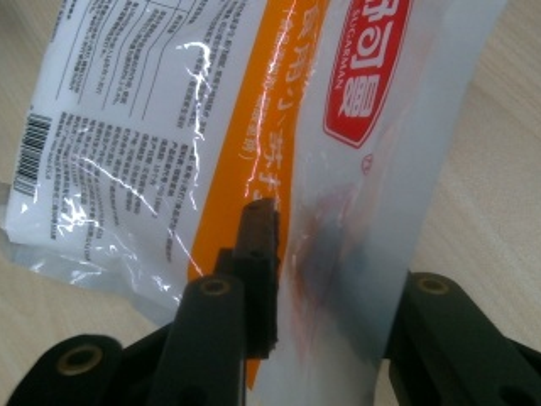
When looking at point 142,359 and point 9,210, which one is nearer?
point 142,359

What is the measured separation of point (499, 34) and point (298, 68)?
0.067m

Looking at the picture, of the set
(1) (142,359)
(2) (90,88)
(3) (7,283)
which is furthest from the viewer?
(3) (7,283)

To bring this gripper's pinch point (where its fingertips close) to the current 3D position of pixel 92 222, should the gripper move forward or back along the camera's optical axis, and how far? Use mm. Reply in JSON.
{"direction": "forward", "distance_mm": 25}

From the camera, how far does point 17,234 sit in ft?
0.468

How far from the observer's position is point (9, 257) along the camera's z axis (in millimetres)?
171

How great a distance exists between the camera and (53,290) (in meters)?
0.165

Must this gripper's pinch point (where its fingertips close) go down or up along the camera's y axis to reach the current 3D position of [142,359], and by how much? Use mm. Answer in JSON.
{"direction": "down", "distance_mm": 19}

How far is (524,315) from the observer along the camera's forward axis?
112 mm

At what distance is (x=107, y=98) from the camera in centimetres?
13.3

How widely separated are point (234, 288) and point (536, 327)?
9.9 cm

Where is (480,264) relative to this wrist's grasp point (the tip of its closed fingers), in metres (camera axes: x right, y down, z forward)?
(0.058, 0.013, 0.004)

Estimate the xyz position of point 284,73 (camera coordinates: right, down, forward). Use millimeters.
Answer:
(5, -44, 126)

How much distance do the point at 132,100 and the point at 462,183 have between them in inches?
4.60

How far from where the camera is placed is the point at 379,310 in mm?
64

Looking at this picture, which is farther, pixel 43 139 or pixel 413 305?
pixel 43 139

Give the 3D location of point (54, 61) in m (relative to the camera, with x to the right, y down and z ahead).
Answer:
(-0.082, -0.054, 0.138)

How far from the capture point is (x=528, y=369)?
49 millimetres

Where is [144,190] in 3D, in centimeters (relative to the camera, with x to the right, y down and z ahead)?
(-4.5, -0.4, 13.0)

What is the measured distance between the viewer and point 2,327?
6.73 inches

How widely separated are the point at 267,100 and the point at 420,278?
8.0 cm

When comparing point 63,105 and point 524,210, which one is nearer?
point 524,210

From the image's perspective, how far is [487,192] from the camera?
0.118 meters

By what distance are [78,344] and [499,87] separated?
0.448 ft

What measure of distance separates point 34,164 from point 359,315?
0.432 feet

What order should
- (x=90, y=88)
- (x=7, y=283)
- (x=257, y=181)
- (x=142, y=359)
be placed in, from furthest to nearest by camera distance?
(x=7, y=283)
(x=90, y=88)
(x=257, y=181)
(x=142, y=359)

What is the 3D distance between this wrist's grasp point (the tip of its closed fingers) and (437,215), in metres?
0.047
